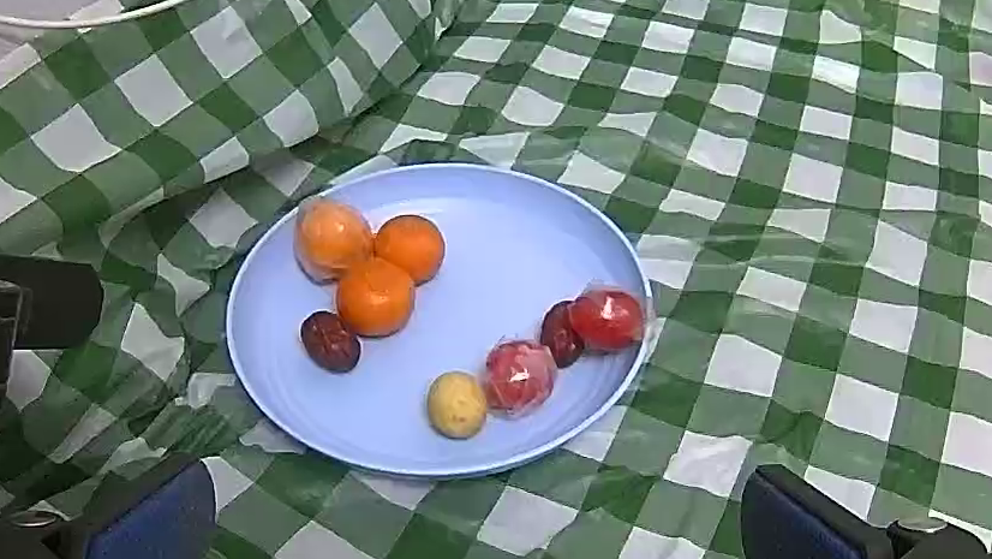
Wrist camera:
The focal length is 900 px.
Width-wise, the orange at pixel (376, 292) comes in at 36 millimeters.
In camera coordinates, the small brownish-yellow round fruit at pixel (456, 406) has a depth of 381 millimeters.
The wrinkled brown date at pixel (329, 342) sits 410 millimeters from the camera.
